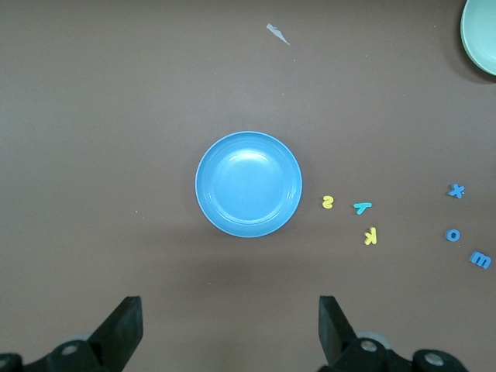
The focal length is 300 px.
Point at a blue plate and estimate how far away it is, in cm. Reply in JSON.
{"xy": [249, 174], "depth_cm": 57.2}
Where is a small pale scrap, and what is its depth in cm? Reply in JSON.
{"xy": [273, 29], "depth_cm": 55.6}
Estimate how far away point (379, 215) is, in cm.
59.0
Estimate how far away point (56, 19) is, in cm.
55.0
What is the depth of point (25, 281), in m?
0.593
